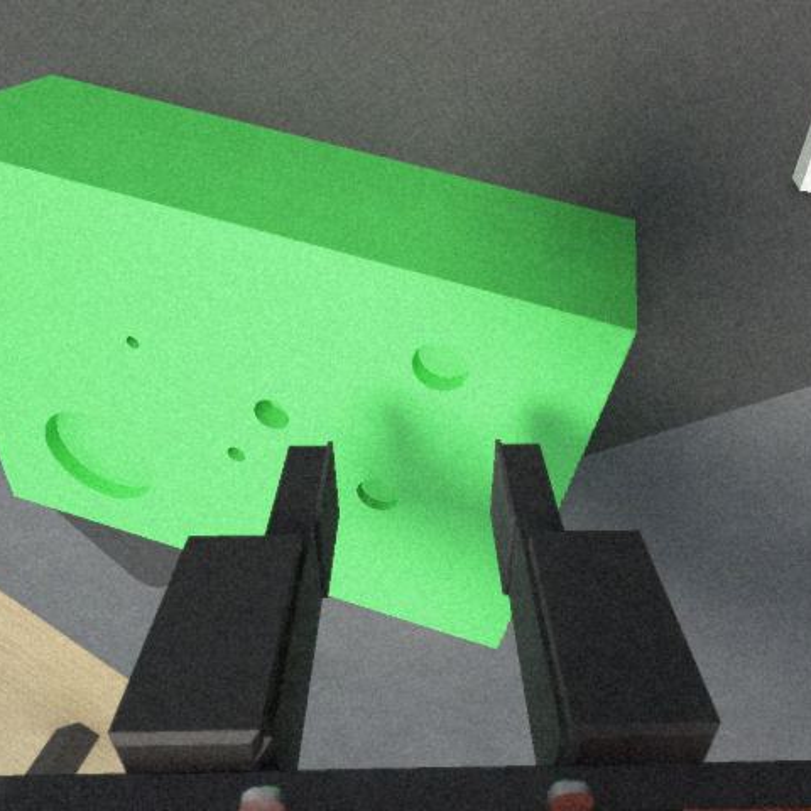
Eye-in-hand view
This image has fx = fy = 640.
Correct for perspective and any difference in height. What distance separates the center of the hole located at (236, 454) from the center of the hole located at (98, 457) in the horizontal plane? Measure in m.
~0.056 m
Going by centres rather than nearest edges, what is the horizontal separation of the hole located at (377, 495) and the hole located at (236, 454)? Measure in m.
~0.047 m
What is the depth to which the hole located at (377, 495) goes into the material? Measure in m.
~0.004 m
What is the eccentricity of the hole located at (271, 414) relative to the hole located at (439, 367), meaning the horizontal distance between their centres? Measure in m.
~0.056 m
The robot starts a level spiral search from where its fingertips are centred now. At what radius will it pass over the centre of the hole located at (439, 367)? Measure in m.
~0.004 m
